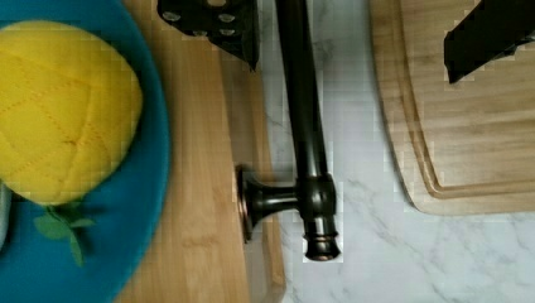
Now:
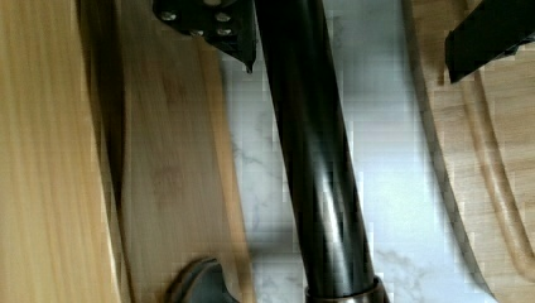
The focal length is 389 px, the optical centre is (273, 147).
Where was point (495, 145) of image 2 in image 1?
[418, 118]
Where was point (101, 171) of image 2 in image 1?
[223, 106]
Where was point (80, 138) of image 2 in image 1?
[216, 93]
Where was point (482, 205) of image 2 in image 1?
[409, 152]
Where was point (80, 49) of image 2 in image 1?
[217, 60]
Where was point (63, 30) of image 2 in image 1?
[211, 52]
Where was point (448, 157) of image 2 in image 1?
[390, 124]
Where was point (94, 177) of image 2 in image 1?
[220, 108]
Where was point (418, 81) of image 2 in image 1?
[377, 79]
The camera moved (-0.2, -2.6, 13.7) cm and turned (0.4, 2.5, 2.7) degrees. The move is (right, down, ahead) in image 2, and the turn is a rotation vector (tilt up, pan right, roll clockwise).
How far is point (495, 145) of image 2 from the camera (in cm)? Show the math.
Match in image 1: (418, 118)
Lens distortion: small
Corrected for the turn = (418, 118) rotated by (-0.4, -2.5, -2.7) degrees = (397, 115)
Shift in x = 397 - 495 = -98 px
Pixels from centre = 397 - 273 = 124 px
Depth = (focal length * move right - pixels from centre * move ahead) / shift = (389 * (-0.2) - 124 * 13.7) / (-98) = (-77.8 - 1698.8) / (-98) = -1776.6 / (-98) = 18.1 cm
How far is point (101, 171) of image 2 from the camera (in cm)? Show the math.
Match in image 1: (223, 106)
Lens distortion: small
Corrected for the turn = (223, 106) rotated by (-0.4, -2.5, -2.7) degrees = (204, 111)
Shift in x = 204 - 101 = 103 px
Pixels from centre = 204 - 273 = -69 px
Depth = (focal length * move right - pixels from centre * move ahead) / shift = (389 * (-0.2) - (-69) * 13.7) / 103 = (-77.8 - (-945.3)) / 103 = 867.5 / 103 = 8.4 cm
